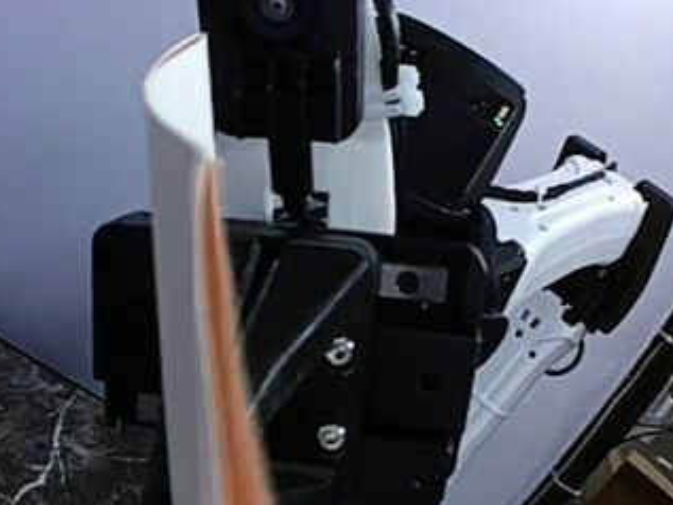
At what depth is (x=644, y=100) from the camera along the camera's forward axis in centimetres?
69.6

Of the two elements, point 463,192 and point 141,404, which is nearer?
point 141,404

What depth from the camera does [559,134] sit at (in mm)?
704

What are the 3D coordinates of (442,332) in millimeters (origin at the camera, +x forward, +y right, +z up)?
(191, 28, -21)

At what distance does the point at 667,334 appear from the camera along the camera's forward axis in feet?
2.46

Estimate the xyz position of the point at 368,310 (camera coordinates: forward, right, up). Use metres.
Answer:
(0.165, 0.007, -0.013)

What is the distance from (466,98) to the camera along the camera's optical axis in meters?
0.24

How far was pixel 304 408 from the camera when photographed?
0.547ft

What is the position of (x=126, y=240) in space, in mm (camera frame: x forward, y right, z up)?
(180, -53, 3)

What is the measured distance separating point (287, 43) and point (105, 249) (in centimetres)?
7.0

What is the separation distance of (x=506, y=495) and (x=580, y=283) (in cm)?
40.2

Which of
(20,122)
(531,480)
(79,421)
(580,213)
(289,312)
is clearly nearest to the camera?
(289,312)

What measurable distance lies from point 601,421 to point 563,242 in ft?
1.50

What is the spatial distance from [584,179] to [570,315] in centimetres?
10.7

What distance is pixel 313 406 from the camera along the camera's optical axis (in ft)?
0.55

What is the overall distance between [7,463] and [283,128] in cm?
48.4

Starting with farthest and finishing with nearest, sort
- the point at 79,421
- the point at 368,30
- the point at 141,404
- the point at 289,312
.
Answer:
the point at 79,421 > the point at 141,404 > the point at 368,30 > the point at 289,312

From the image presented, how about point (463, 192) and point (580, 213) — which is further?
point (580, 213)

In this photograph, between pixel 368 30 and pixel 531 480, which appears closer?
pixel 368 30

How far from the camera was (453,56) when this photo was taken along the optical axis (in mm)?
238

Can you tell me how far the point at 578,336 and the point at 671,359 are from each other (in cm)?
31.0

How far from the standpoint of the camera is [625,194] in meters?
0.46

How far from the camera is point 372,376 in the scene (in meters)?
0.19
